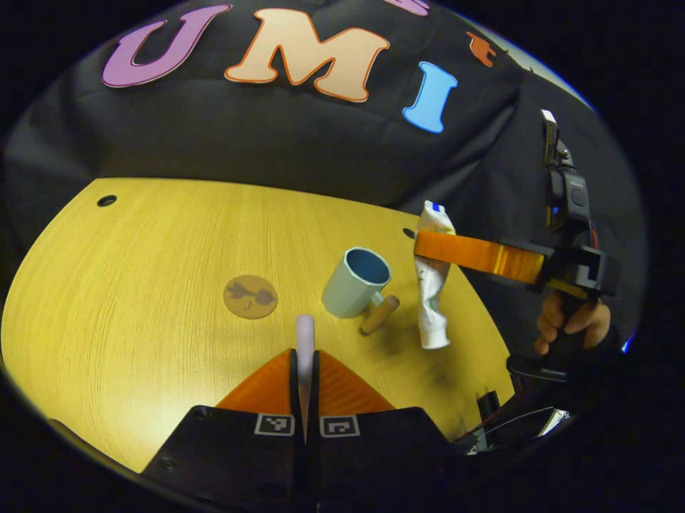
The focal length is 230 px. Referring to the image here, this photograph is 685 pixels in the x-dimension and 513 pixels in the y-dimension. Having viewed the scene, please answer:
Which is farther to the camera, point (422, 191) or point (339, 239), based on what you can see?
point (422, 191)

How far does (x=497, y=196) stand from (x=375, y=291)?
2.621ft

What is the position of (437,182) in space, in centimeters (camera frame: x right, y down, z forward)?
(30.2, -25.8, 63.9)

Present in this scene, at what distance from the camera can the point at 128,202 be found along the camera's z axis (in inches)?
10.88

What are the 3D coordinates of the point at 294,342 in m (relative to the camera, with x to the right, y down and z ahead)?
(-0.055, 0.118, 0.252)

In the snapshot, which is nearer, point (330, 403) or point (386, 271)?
point (330, 403)

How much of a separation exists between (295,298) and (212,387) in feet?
0.57

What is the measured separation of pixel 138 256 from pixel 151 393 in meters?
0.21

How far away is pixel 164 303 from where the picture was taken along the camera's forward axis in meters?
0.20

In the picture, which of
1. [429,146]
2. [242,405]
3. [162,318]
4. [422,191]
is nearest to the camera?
[242,405]

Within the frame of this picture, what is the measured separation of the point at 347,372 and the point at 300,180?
504 millimetres

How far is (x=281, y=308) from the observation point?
0.921 ft

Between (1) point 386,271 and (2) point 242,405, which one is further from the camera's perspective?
(1) point 386,271

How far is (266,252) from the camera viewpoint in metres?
0.34

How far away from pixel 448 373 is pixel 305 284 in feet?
0.97

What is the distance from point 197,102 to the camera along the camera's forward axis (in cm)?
26.6

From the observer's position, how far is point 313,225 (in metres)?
0.45

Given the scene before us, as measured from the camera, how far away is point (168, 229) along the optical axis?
0.939 ft

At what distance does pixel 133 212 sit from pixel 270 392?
412mm

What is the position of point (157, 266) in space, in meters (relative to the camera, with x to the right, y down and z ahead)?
(-0.247, 0.013, 0.233)

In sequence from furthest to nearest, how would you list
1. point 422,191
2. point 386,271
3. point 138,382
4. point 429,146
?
1. point 422,191
2. point 429,146
3. point 386,271
4. point 138,382

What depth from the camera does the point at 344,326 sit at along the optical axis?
11.89 inches

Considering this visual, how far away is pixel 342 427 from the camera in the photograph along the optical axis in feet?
0.20
